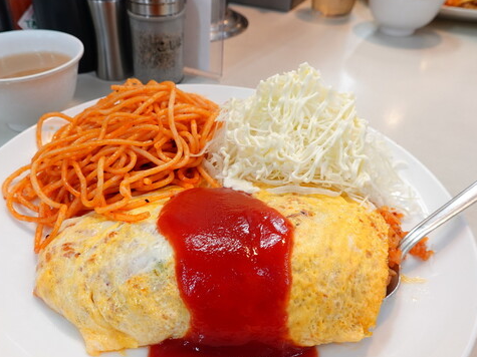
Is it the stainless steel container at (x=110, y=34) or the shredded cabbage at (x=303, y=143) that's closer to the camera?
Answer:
The shredded cabbage
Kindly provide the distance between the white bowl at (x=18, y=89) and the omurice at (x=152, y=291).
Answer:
18.9 centimetres
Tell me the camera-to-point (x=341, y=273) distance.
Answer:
25.9 centimetres
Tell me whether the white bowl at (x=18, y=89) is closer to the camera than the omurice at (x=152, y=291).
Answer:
No
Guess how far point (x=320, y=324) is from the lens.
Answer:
25.5 centimetres
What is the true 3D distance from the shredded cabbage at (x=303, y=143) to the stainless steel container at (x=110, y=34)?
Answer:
21.6 centimetres
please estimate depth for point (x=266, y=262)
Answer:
25.3 centimetres
